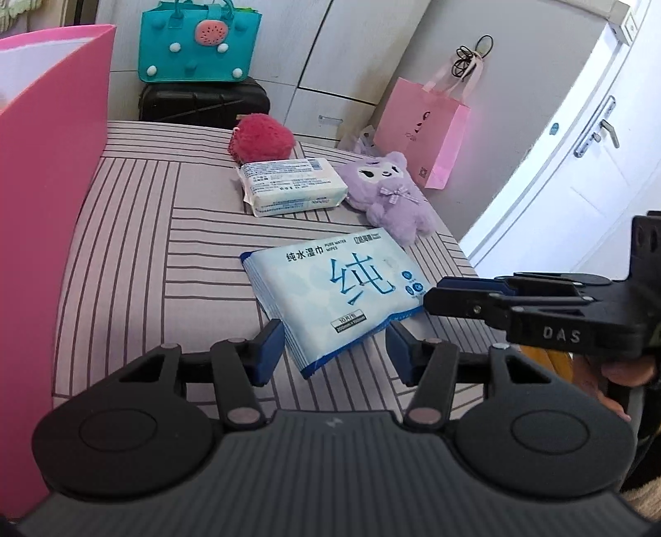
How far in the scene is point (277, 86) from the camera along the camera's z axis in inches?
35.82

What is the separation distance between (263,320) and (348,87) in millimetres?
1061

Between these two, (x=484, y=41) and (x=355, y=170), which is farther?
(x=484, y=41)

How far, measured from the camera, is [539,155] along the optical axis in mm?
604

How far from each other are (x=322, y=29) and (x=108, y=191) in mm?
915

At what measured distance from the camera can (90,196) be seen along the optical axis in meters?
0.171

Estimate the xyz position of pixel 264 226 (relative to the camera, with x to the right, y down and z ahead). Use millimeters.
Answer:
(-49, -20, 221)

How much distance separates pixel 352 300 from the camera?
18.7 centimetres

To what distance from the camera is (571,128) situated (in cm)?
54.5

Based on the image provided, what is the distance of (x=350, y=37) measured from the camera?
84.2cm

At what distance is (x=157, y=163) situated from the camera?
0.222 metres

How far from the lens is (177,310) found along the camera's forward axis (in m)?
0.152

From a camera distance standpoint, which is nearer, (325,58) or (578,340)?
(578,340)

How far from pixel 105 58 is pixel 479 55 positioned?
0.898 meters

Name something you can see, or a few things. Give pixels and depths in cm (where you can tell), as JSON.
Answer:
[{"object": "teal bag", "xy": [198, 46], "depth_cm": 56.3}, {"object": "red fluffy plush", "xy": [262, 139], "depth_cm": 24.8}, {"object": "purple plush", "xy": [393, 194], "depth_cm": 25.8}, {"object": "pink paper bag", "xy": [422, 128], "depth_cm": 83.0}, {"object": "striped bed", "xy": [124, 248], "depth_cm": 16.0}, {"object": "pink box", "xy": [50, 186]}]

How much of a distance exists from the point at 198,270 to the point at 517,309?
7.01 inches

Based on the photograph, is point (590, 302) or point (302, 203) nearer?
point (590, 302)

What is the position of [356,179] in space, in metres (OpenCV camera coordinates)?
(0.021, -0.067, 0.267)
